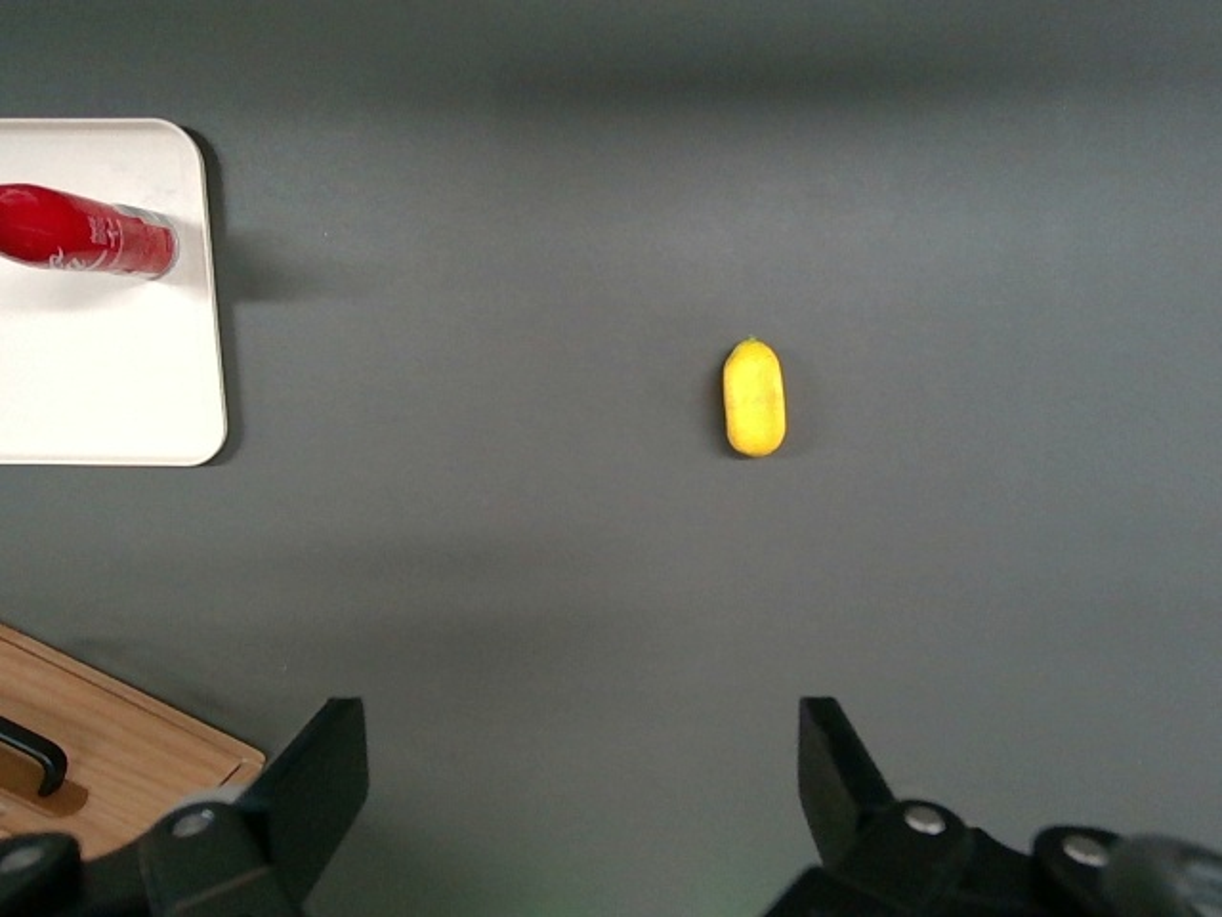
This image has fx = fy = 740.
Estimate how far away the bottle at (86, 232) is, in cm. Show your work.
Real size ≈ 4.6 cm
Edges: (83, 270), (90, 201)
Size in the image = sqrt((90 - 83)^2 + (270 - 201)^2) = 69 px
Depth = focal length * real size / size in the image = 740 * 4.6 / 69 = 49.3 cm
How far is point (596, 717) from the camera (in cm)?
63.4
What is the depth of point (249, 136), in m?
0.559
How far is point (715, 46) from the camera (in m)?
0.541
